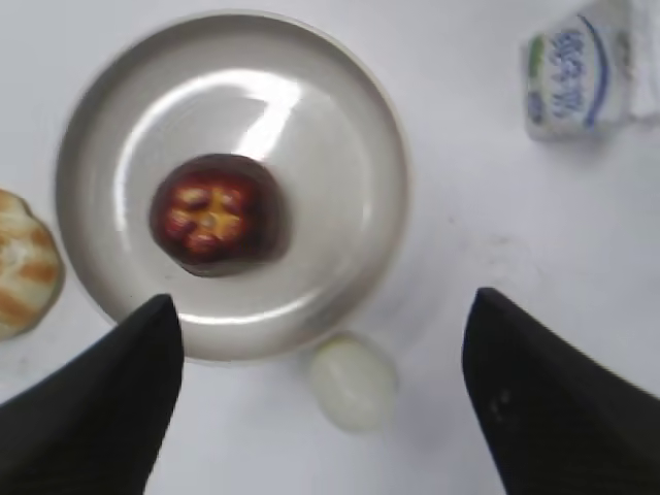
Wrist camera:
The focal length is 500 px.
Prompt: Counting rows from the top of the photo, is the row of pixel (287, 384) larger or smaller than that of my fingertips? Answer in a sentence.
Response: The row number is larger for pixel (287, 384).

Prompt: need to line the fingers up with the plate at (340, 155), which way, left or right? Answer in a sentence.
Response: To line up with the plate at (340, 155), the gripper must shift right.

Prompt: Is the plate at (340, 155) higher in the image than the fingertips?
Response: Yes.

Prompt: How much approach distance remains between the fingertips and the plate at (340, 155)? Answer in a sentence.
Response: Along where the gripper points, the separation between its tips and the plate at (340, 155) is 0.185 m.

